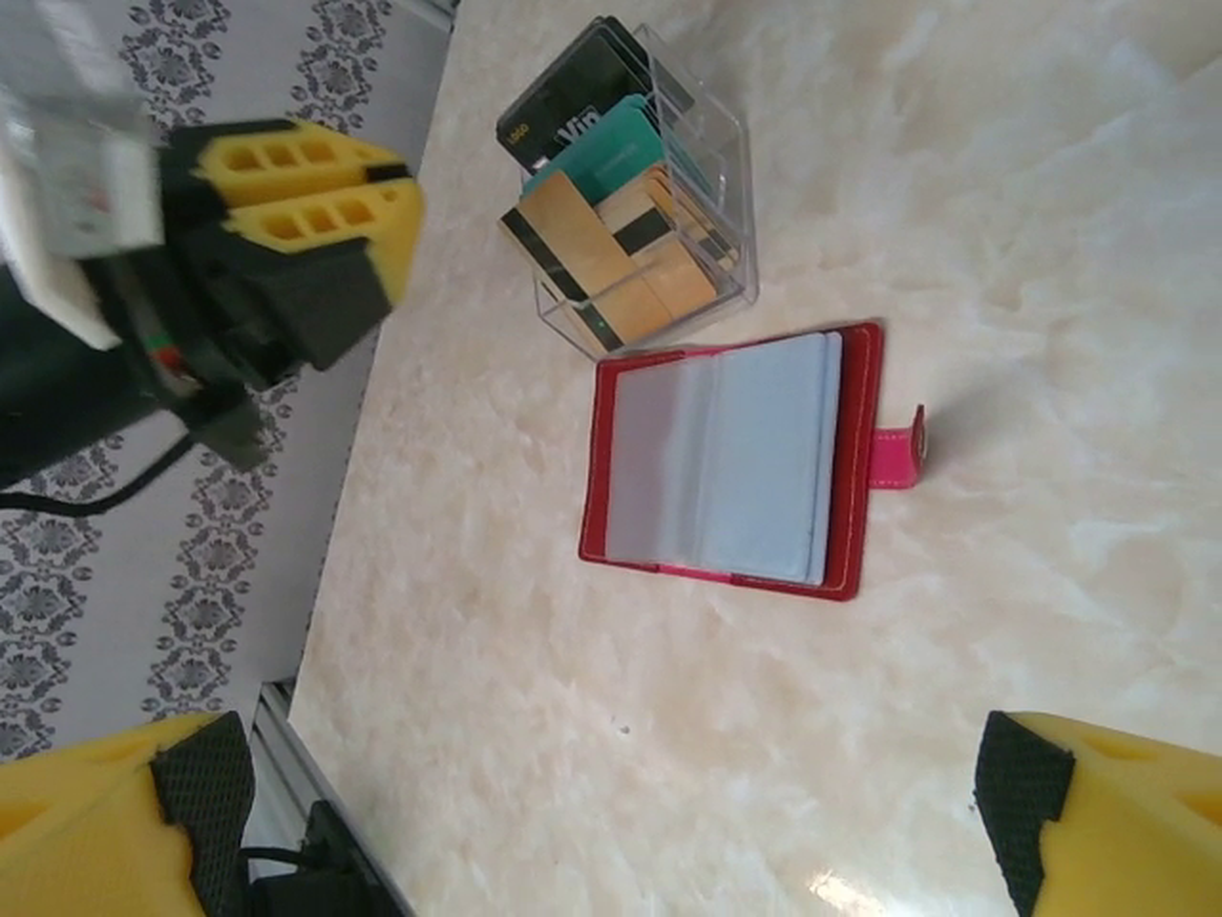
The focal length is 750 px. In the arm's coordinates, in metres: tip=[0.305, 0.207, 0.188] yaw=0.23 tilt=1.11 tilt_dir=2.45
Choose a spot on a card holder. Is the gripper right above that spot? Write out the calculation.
Card holder: pixel (737, 459)
Going straight down, the gripper lands at: (1121, 739)
Error right in the picture ≈ -0.115 m
Error up in the picture ≈ 0.110 m
Picture right, in the arm's axes = (cos(yaw), sin(yaw)) = (cos(0.23), sin(0.23)) = (0.974, 0.228)
Picture up, in the arm's axes = (-sin(yaw), cos(yaw)) = (-0.228, 0.974)
Move = error right × picture right + error up × picture up = -0.115 × (0.974, 0.228) + 0.110 × (-0.228, 0.974) = (-0.137, 0.081) m
Goal = tip + move = (0.305, 0.207) + (-0.137, 0.081) = (0.168, 0.288) m
Length of the move = √((-0.137)² + 0.081²) = 0.159 m
Lined up (within 0.02 m)? 0.159 ≥ 0.02, so no
